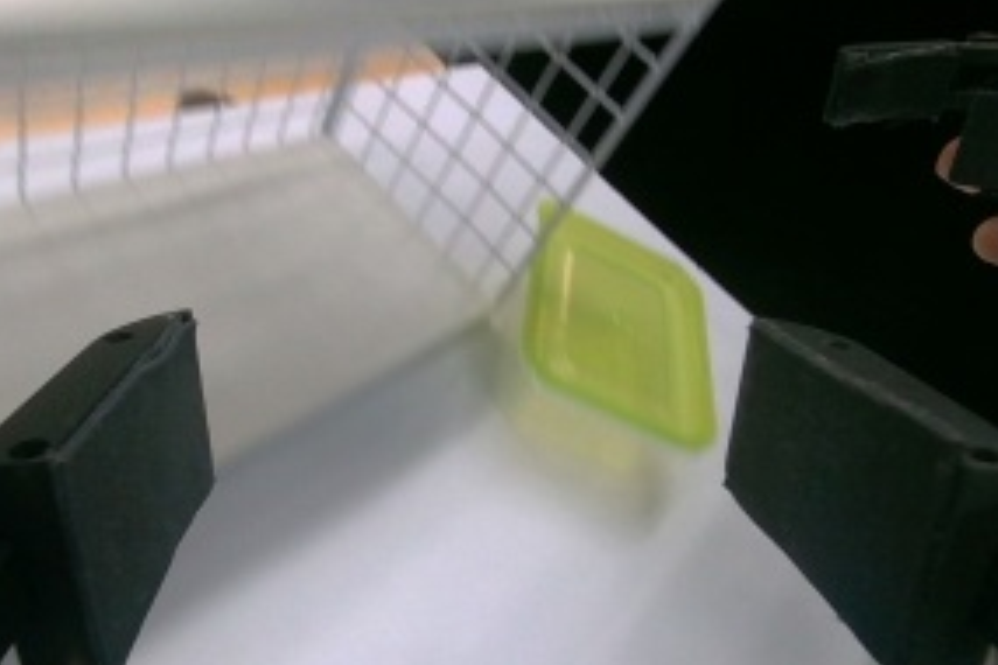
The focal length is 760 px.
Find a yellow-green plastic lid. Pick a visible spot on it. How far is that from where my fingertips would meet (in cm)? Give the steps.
Where the fingertips would meet: pixel (453, 349), depth ~ 10.8 cm
Yellow-green plastic lid: pixel (614, 323), depth ~ 41.2 cm
Forward = object depth - fingertip depth = 41.2 - 10.8 = 30.4 cm
Right of the fingertips ~ 10.0 cm
Down from the fingertips ~ -2.7 cm
Straight-line distance = sqrt(forward**2 + right**2 + down**2) = sqrt(30.4**2 + 10.0**2 + (-2.7)**2) = 32.1 cm
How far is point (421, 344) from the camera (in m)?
0.38
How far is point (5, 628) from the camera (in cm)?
7.3
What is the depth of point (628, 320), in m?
0.42
